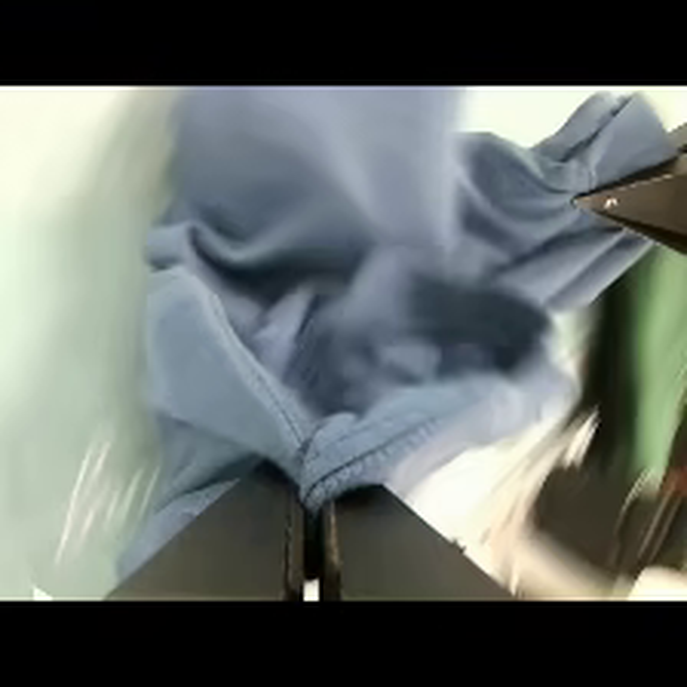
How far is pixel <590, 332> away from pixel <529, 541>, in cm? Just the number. 20.1
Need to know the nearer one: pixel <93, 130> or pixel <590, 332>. pixel <93, 130>
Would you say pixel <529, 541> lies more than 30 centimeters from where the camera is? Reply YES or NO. YES
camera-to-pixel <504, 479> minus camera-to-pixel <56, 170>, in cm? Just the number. 36.5
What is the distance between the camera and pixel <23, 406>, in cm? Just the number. 25.7
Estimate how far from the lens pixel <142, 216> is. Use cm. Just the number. 27.0
